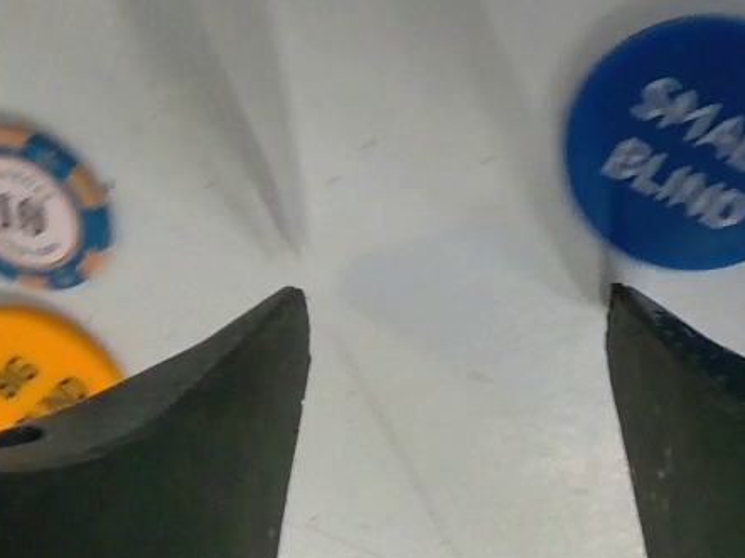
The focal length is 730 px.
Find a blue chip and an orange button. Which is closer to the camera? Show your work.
Blue chip: pixel (698, 149), depth: about 13.0 cm
Orange button: pixel (29, 363), depth: about 17.9 cm
Depths: 13.0 < 17.9
Closer: blue chip
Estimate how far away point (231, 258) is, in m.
0.159
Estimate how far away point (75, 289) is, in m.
0.169
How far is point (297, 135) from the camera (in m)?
0.143
